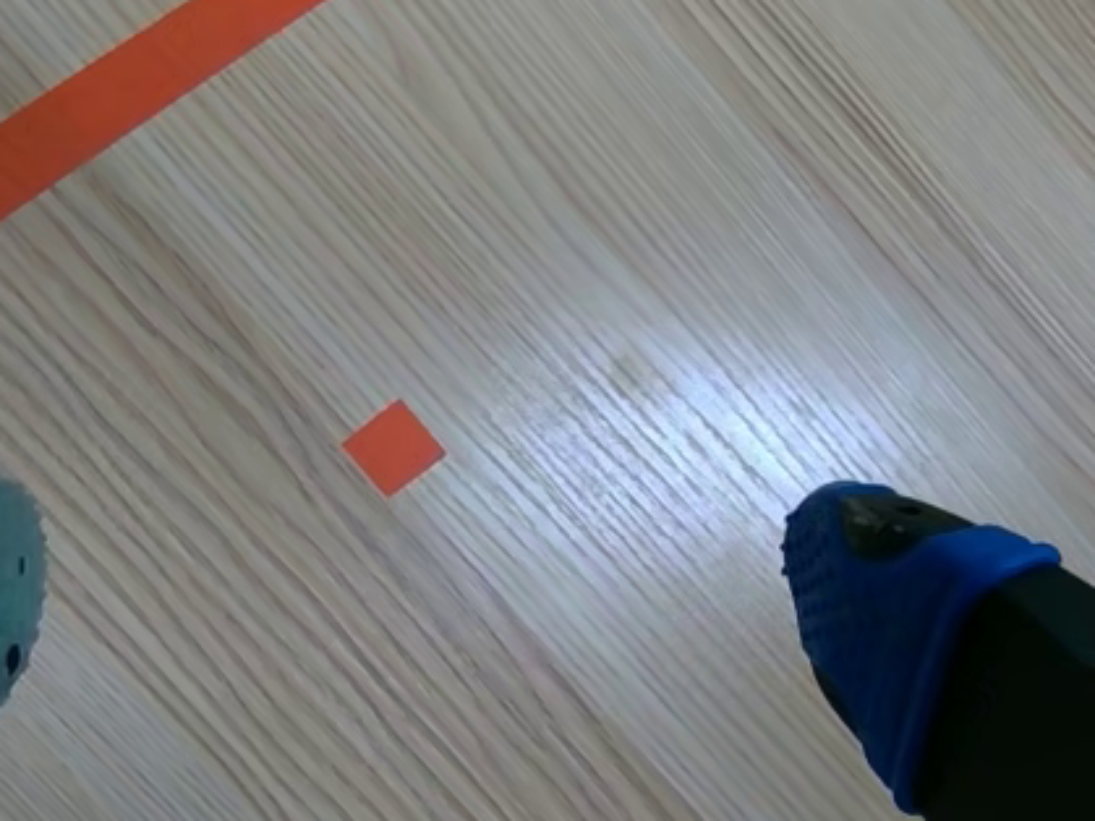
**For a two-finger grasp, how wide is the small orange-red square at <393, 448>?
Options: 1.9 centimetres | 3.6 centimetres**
1.9 centimetres

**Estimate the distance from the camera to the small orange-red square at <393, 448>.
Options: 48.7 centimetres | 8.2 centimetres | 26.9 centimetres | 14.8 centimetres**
26.9 centimetres

